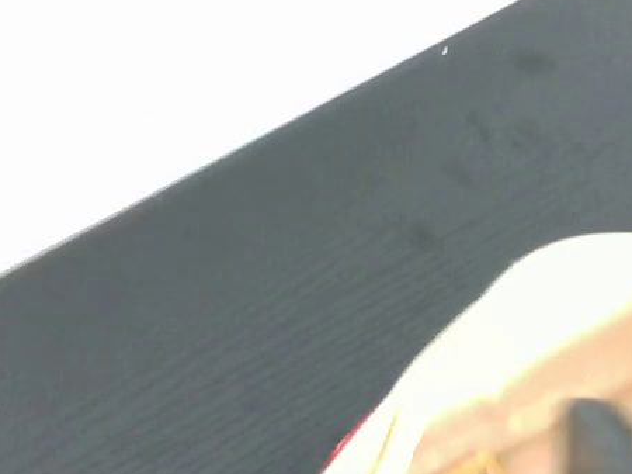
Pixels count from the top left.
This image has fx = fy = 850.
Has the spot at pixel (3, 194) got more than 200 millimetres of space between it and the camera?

Yes.

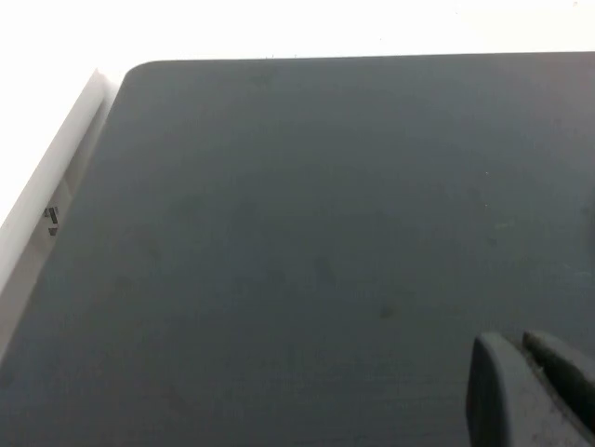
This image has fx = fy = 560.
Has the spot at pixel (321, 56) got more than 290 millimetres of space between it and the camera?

Yes.

